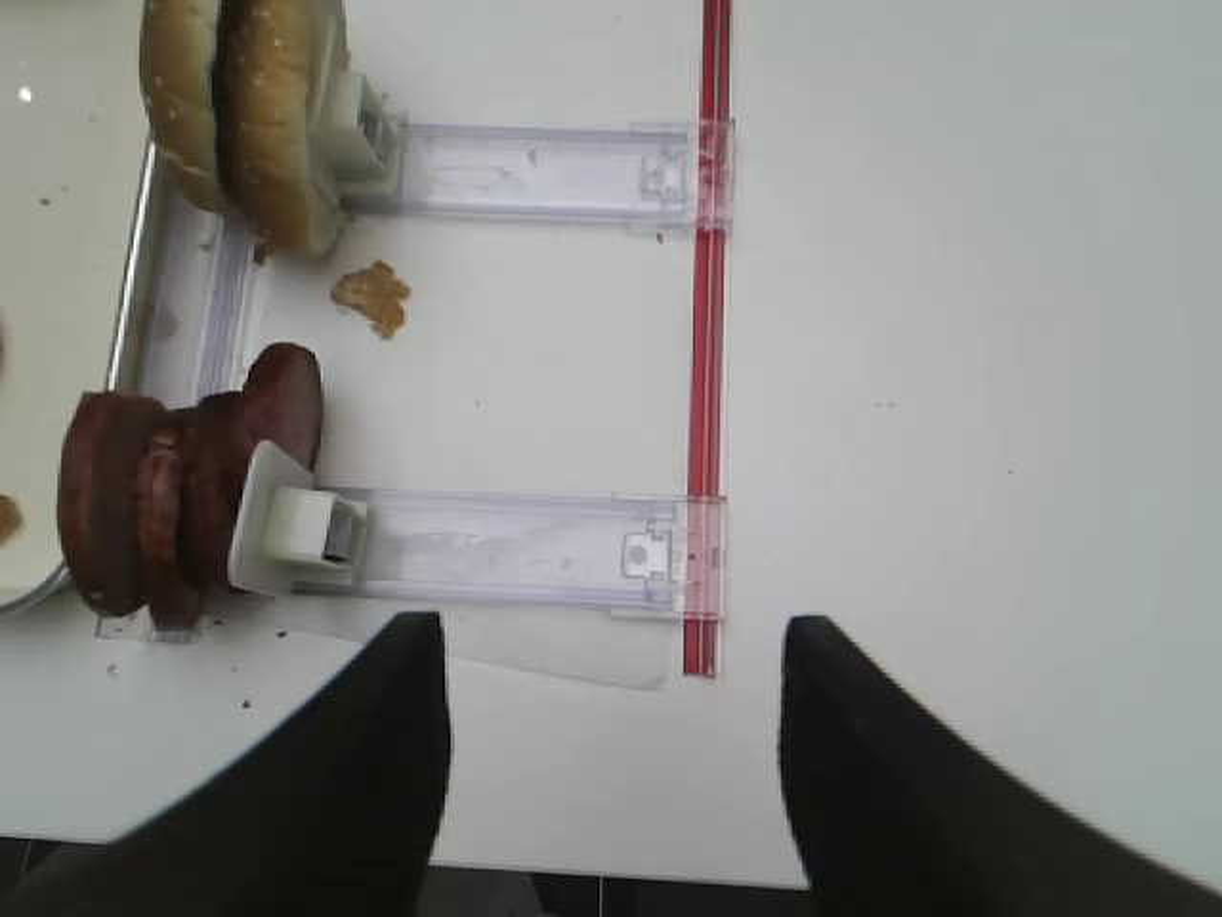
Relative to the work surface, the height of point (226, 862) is 22.2 cm.
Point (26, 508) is 0.0 cm above the work surface.
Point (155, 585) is 5.0 cm above the work surface.
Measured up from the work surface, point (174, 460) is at 5.6 cm.
